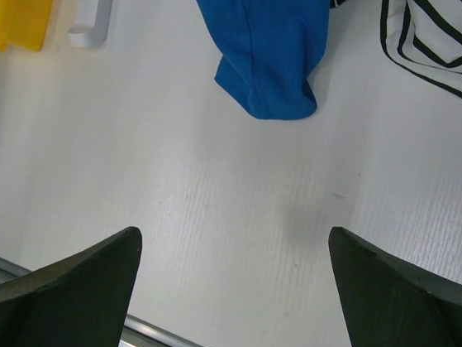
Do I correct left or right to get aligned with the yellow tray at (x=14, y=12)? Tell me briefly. With respect to the fingers, the yellow tray at (x=14, y=12) is located on the left.
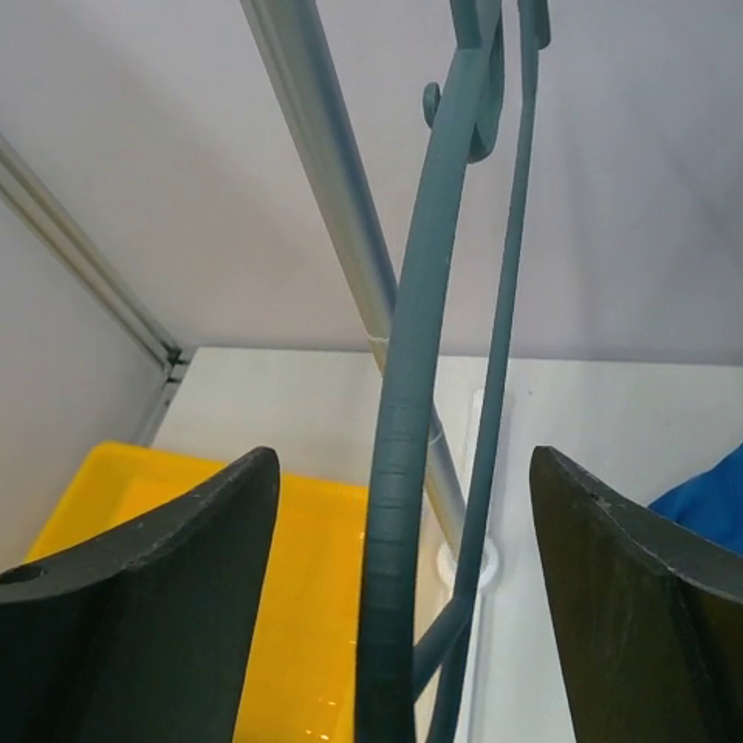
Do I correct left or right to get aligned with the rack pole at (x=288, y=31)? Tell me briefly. With respect to the fingers, the rack pole at (x=288, y=31) is located on the left.
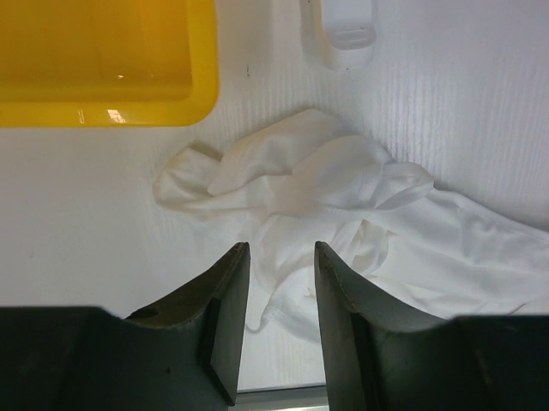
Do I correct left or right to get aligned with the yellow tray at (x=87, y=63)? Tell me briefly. With respect to the fingers, the yellow tray at (x=87, y=63) is located on the left.
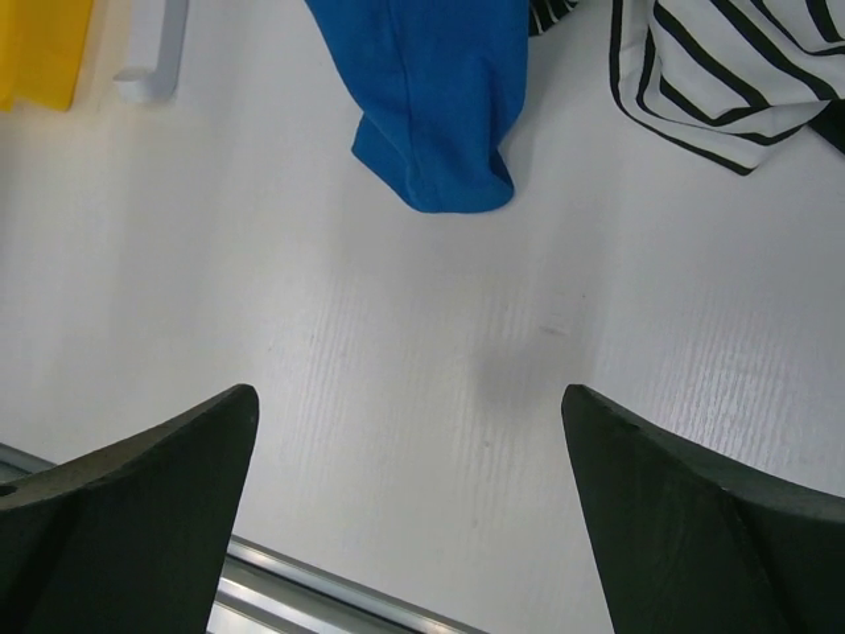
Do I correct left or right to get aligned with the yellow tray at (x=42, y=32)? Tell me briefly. With respect to the fingers, the yellow tray at (x=42, y=32) is located on the left.
